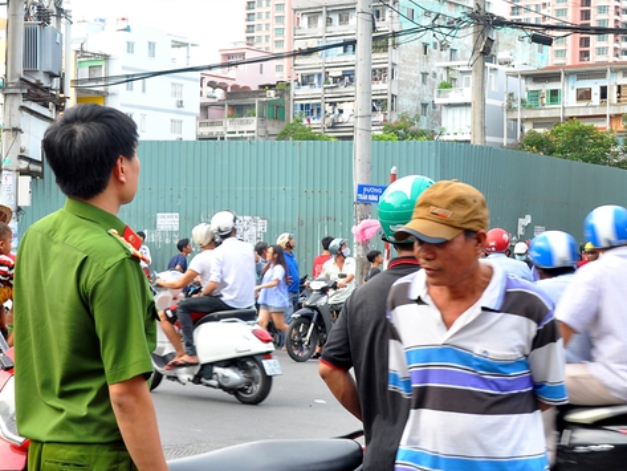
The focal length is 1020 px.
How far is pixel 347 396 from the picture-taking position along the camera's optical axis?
360 cm

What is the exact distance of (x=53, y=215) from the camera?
288cm

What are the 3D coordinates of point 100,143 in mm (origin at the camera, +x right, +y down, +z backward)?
(-576, -247, -2775)

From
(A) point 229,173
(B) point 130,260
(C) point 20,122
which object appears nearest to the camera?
(B) point 130,260

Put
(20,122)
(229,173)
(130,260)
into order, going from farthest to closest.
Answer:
1. (229,173)
2. (20,122)
3. (130,260)

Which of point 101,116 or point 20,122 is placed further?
point 20,122

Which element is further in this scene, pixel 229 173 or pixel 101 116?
pixel 229 173

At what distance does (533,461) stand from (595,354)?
218cm

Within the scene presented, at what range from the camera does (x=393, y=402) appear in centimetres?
326

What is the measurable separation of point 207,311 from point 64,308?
24.6ft

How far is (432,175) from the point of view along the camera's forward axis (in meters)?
20.7

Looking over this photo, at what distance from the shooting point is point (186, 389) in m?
11.1

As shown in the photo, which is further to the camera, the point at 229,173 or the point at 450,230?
the point at 229,173

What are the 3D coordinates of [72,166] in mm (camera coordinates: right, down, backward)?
(-653, -186, -2786)

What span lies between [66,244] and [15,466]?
1.45 meters

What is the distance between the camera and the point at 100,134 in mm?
2776

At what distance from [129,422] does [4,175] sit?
14.3 meters

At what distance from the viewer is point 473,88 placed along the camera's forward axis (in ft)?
66.8

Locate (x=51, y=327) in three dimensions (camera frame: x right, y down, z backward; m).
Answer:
(-0.71, 0.25, -2.77)

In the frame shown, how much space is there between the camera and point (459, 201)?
114 inches

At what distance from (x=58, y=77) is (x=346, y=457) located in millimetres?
16200

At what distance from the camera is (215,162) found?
2242 centimetres

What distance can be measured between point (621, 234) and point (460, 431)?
106 inches
